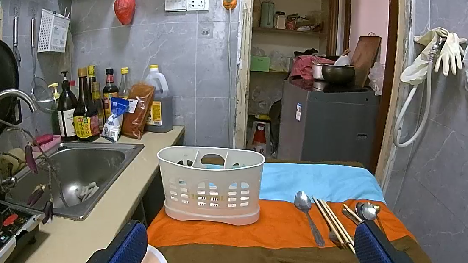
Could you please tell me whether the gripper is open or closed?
It is open
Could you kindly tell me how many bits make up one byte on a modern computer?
Eight bits
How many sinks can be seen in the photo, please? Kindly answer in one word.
One
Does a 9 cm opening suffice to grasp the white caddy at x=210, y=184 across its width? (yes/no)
no
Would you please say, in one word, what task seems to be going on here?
Organizing
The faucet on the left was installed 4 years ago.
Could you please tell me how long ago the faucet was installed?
4 years ago
